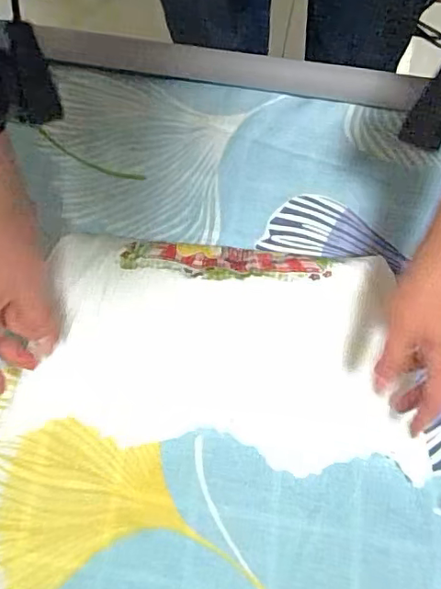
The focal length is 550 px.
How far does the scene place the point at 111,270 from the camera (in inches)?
19.17

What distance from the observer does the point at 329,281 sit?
1.511 ft

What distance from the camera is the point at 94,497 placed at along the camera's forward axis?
19.37 inches

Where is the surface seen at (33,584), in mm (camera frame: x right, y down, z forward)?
(-148, 230, 477)

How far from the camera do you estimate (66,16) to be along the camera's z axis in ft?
4.053

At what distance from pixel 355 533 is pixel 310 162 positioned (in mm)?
340

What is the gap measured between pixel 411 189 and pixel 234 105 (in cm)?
20.3

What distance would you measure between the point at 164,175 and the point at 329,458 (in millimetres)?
310

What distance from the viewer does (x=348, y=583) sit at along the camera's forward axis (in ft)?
1.510

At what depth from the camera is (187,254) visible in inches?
19.34

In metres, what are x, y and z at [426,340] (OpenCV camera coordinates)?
(0.144, 0.031, 0.375)

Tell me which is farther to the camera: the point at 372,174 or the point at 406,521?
the point at 372,174

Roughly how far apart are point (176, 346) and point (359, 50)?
377 mm

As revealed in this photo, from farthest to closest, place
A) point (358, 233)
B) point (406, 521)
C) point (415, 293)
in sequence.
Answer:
point (358, 233), point (406, 521), point (415, 293)

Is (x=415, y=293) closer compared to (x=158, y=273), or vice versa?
(x=415, y=293)

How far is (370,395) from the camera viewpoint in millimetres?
471

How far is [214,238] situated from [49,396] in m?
0.204

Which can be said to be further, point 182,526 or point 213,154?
point 213,154

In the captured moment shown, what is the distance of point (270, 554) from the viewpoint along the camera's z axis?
0.466m

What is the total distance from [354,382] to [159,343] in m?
0.171

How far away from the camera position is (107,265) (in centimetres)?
48.9

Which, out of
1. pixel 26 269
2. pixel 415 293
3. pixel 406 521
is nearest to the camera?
pixel 415 293

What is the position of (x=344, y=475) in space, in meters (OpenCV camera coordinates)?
(0.107, 0.153, 0.477)
